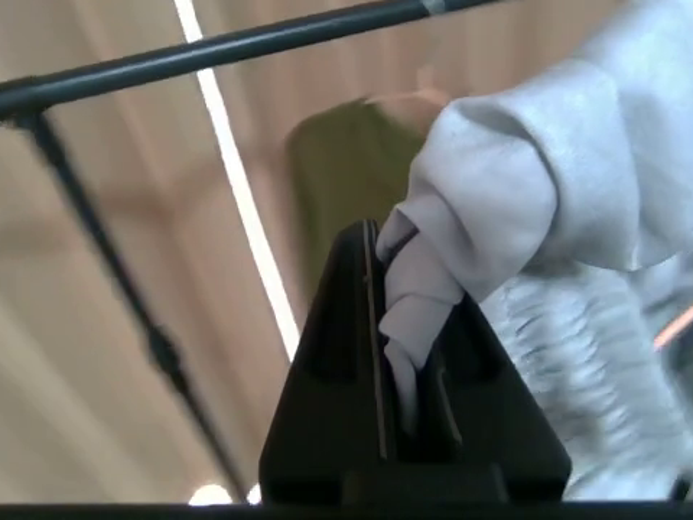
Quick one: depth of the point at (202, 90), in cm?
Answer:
56.0
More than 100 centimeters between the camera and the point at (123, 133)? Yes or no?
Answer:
no
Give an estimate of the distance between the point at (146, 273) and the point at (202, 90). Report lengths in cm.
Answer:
29.3
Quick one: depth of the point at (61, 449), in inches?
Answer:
34.4
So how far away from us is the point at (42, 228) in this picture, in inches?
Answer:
24.1
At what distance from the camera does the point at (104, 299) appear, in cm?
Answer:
69.7
